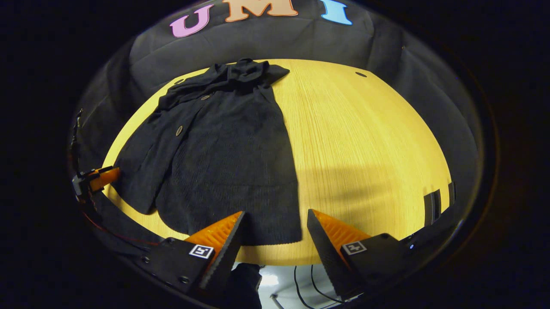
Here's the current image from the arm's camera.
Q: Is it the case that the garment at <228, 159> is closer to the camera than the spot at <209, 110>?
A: Yes
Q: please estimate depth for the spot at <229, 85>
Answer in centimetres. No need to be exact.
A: Approximately 25 cm
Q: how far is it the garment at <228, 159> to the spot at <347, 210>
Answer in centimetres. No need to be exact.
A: Approximately 16 cm
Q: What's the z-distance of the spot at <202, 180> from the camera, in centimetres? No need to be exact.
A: Approximately 16 cm
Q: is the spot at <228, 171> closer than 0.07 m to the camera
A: No
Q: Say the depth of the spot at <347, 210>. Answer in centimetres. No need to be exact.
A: Approximately 13 cm
